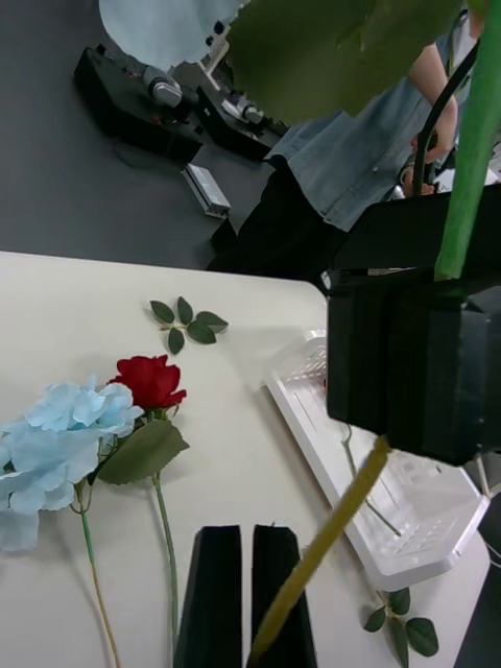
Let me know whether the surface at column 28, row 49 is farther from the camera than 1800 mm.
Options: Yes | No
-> Yes
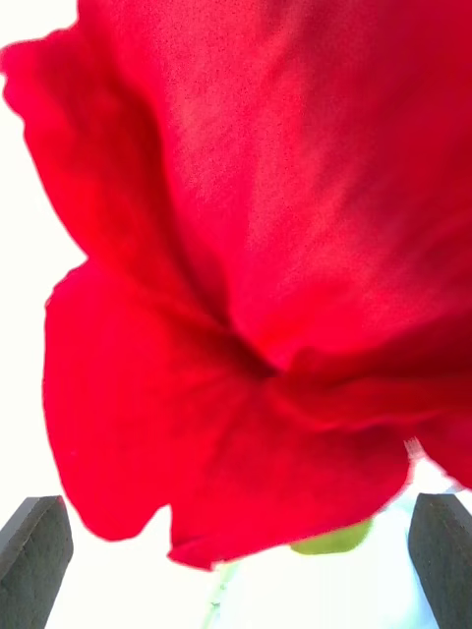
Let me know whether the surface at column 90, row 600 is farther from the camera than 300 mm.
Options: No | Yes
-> No
